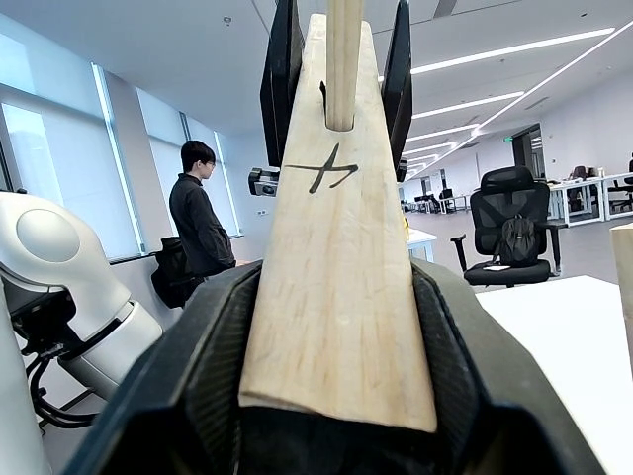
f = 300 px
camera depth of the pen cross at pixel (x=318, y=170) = 4 in
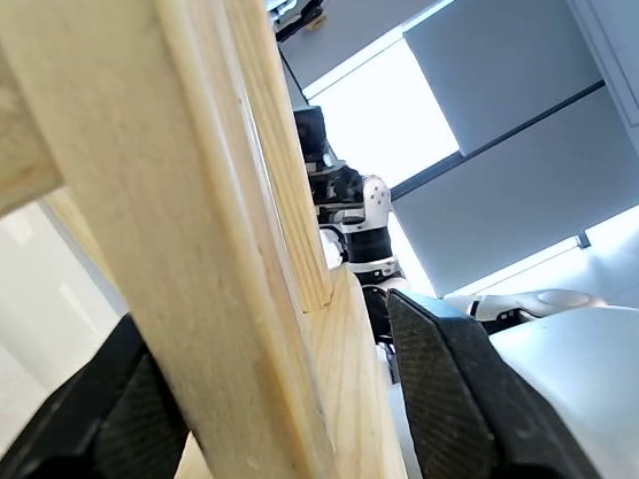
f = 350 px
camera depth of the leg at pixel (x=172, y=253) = 2 in
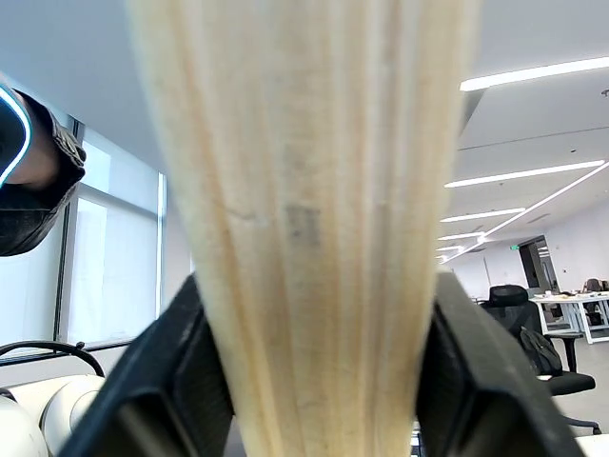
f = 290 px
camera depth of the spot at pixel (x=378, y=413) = 3 in
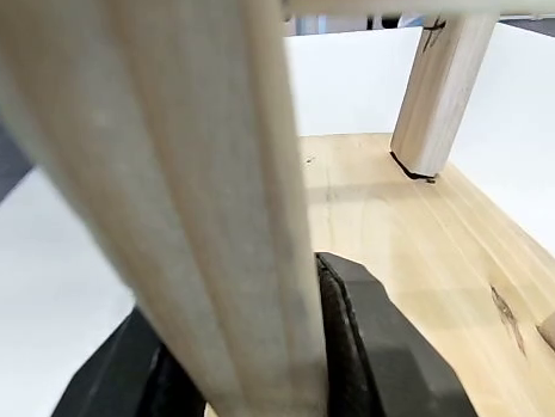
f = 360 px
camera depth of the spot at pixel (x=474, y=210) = 9 in
